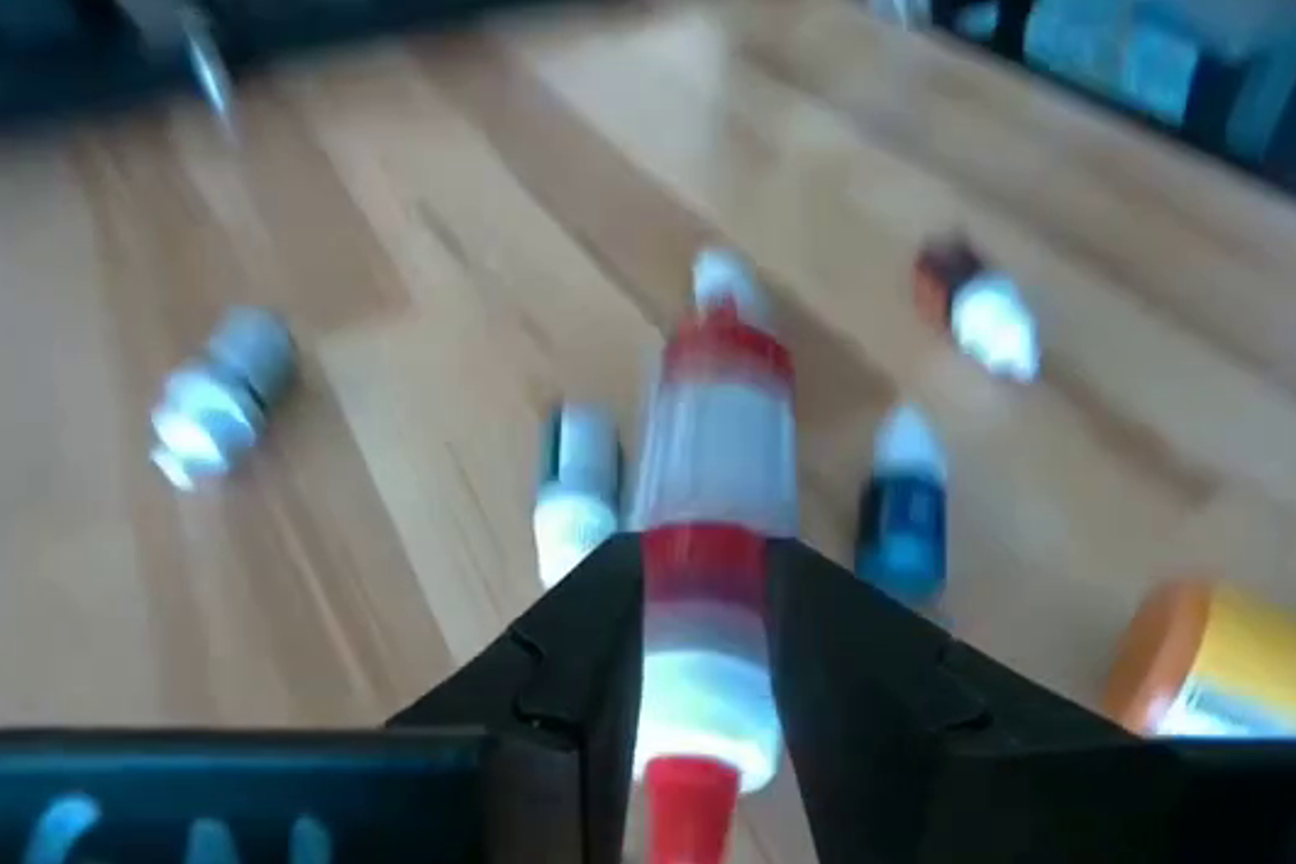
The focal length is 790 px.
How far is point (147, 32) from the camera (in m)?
0.332
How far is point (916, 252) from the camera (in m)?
0.260
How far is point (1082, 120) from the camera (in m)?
0.326
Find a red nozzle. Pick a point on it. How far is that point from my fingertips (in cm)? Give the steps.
Where the fingertips would meet: pixel (717, 577), depth ≈ 11.0 cm
Red nozzle: pixel (691, 784), depth ≈ 10.1 cm
Ahead = object depth − fingertip depth = 10.1 − 11.0 = -0.9 cm
Right of the fingertips ≈ -0.4 cm
Down from the fingertips ≈ 2.5 cm
Straight-line distance = √(ahead² + right² + down²) = √((-0.9)² + (-0.4)² + 2.5²) = 2.7 cm
